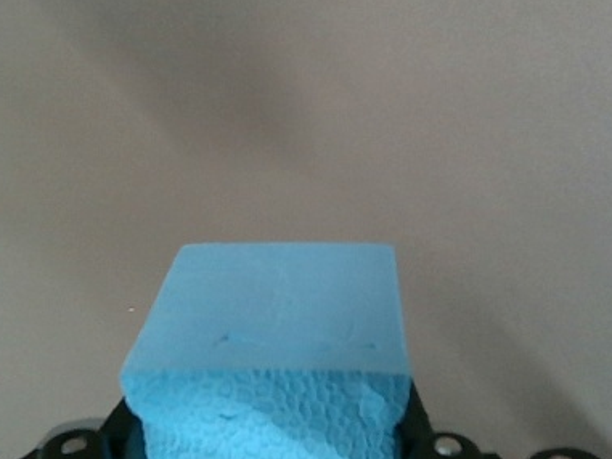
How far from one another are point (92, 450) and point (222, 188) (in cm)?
22.1

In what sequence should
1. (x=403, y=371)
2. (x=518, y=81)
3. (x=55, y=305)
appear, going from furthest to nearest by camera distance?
(x=55, y=305)
(x=518, y=81)
(x=403, y=371)

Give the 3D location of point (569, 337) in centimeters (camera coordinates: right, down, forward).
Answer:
(13.5, 5.5, 32.0)

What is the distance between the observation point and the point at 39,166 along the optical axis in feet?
1.157

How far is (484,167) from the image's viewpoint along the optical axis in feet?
0.958

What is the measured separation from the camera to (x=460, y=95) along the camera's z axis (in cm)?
28.0

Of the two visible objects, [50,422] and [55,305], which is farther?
[50,422]

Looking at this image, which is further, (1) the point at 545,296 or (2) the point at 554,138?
(1) the point at 545,296

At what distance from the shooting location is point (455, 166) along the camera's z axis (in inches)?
11.60

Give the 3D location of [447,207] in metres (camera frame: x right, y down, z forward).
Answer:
(0.069, -0.011, 0.305)

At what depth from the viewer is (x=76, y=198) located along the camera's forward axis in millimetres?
356

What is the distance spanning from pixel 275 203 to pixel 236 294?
0.179 m

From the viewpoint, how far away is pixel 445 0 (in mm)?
263

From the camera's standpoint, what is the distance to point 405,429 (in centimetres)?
12.9

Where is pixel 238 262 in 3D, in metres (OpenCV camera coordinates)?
(-0.018, 0.008, 0.166)

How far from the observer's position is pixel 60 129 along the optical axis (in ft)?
1.110

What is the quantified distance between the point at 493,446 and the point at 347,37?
9.55 inches

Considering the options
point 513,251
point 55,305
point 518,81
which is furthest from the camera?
point 55,305

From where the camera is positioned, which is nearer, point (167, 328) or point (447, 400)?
point (167, 328)

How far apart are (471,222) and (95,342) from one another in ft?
0.805

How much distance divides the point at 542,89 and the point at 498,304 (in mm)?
113

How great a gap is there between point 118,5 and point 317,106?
0.362 feet

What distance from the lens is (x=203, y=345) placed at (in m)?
0.131
